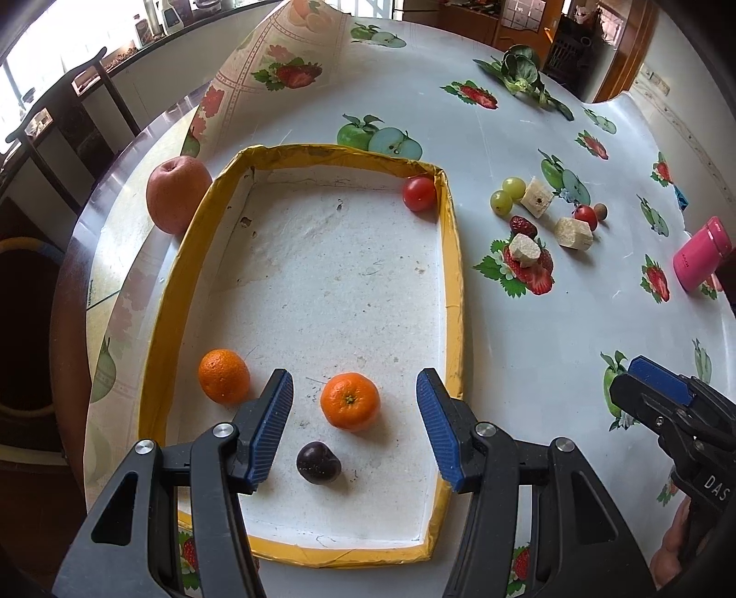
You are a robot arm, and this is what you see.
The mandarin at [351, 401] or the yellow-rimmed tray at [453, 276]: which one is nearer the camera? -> The mandarin.
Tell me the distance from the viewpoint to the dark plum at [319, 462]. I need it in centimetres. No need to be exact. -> 14 cm.
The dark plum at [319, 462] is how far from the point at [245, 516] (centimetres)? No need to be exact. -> I get 8 cm.
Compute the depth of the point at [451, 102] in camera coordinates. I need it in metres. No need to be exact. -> About 0.29 m.
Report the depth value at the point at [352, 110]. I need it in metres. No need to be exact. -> Maybe 0.28 m.
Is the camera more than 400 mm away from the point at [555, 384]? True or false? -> False.
